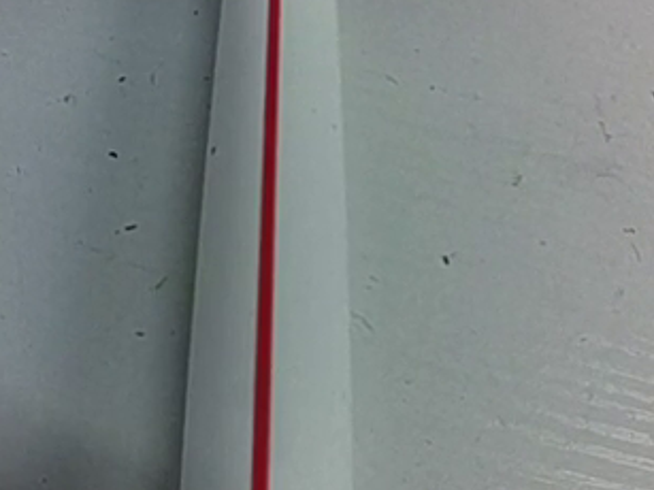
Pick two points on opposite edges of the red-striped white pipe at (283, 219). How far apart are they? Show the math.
Real span: about 2.5 cm
Opposite edges: (203, 218), (344, 221)
Apparent span = sqrt((344 - 203)^2 + (221 - 218)^2) = 141 px
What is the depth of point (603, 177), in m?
0.133
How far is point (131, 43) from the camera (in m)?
0.161
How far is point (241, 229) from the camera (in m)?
0.124
